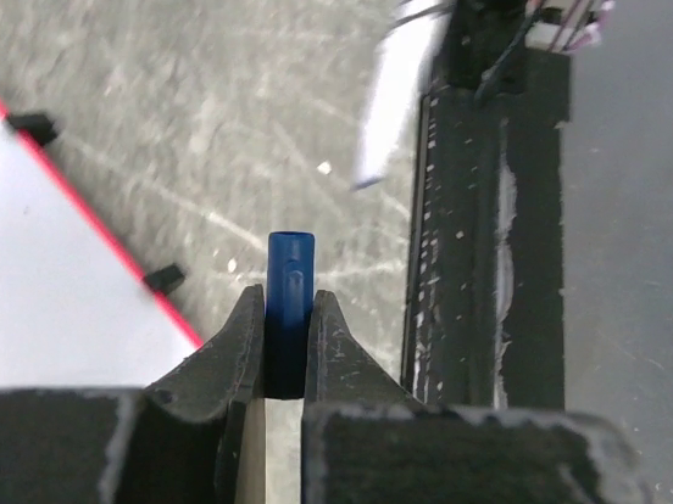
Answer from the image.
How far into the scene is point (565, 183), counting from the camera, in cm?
44.2 centimeters.
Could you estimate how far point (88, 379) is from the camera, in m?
0.306 meters.
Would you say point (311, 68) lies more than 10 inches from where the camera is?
Yes.
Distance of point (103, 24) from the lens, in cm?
41.7 centimeters.
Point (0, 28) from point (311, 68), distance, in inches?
9.9 inches.
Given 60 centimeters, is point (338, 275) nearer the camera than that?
Yes.
